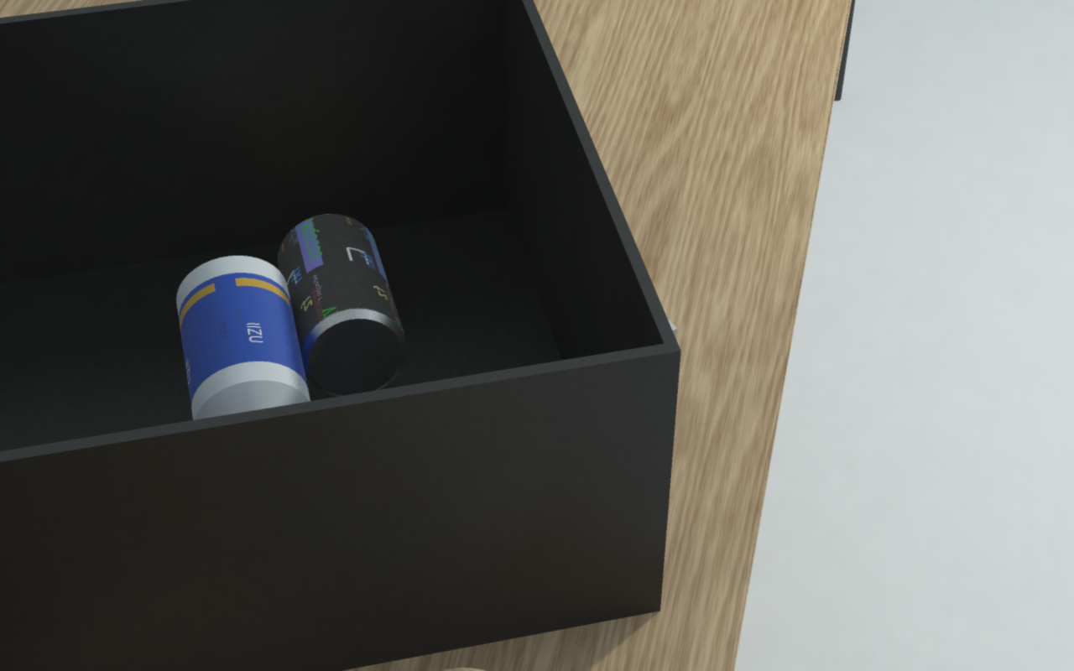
Weighing the can at (x=341, y=305) against point (x=1012, y=49) for camera distance, the nearer is the can at (x=341, y=305).
Judging by eye, the bottle at (x=239, y=338) is 1.05m from the camera.
The distance from the camera to point (x=620, y=482) comes out to 1.00m.
The estimated depth of point (x=115, y=328) from the camera is 1.27m.
The estimated depth of point (x=401, y=140) from the camera is 1.30m.
The can at (x=341, y=305) and the bottle at (x=239, y=338) are 0.07m apart.
The Euclidean distance from point (x=316, y=396) to point (x=401, y=140) measures 0.21m.
